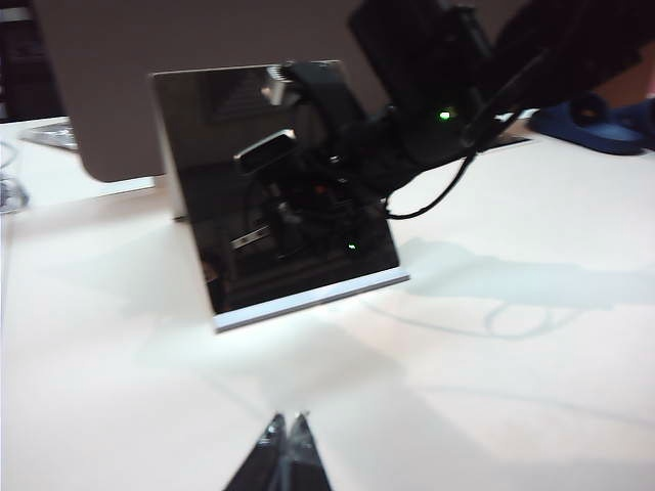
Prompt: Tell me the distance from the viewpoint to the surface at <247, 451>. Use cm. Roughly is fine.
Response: about 29 cm

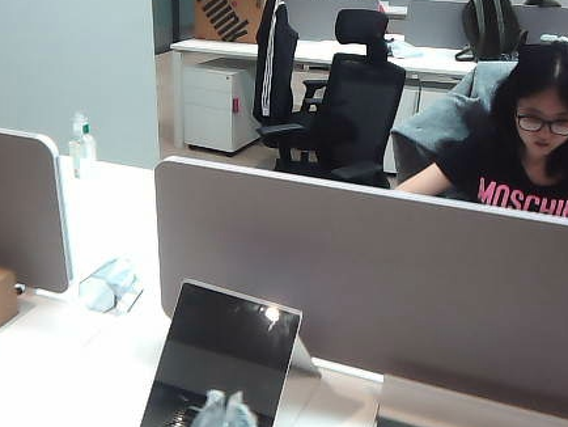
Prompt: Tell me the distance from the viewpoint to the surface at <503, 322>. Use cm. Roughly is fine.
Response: about 85 cm

